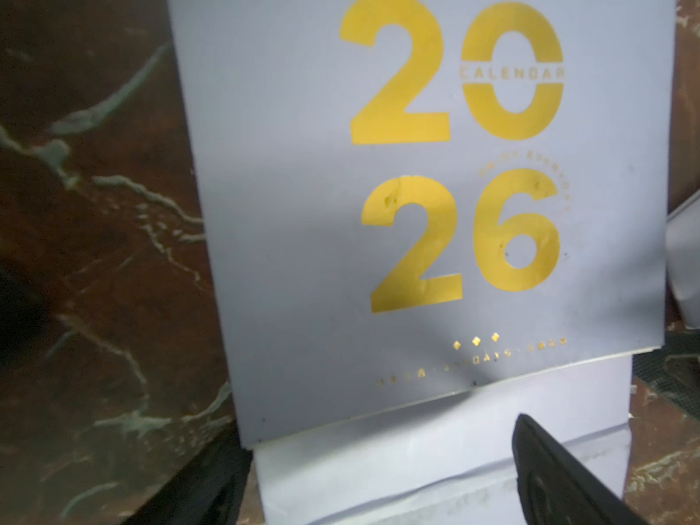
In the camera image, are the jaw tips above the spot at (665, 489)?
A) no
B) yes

B) yes

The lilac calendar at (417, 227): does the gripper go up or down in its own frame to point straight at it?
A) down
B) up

B) up

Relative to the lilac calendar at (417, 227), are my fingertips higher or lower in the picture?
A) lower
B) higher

A) lower

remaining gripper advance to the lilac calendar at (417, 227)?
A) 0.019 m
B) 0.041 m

A) 0.019 m

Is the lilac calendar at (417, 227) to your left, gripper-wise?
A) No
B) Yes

A) No

